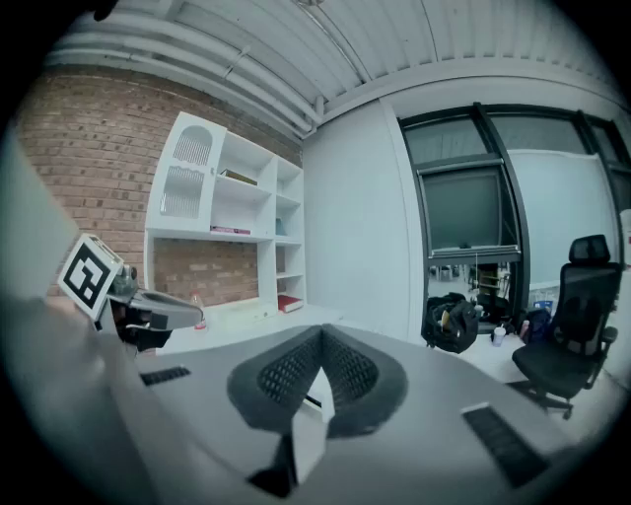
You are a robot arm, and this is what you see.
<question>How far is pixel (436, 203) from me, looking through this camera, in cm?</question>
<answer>roughly 115.8 cm</answer>
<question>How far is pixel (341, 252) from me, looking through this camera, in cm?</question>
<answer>roughly 138.1 cm</answer>
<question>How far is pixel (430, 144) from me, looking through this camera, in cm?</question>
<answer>roughly 118.9 cm</answer>
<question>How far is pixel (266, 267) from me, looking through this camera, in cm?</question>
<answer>roughly 103.2 cm</answer>
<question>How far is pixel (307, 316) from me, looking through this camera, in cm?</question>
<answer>roughly 92.3 cm</answer>
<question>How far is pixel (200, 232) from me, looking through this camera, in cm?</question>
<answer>roughly 62.8 cm</answer>
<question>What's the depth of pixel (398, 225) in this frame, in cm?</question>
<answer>roughly 107.0 cm</answer>
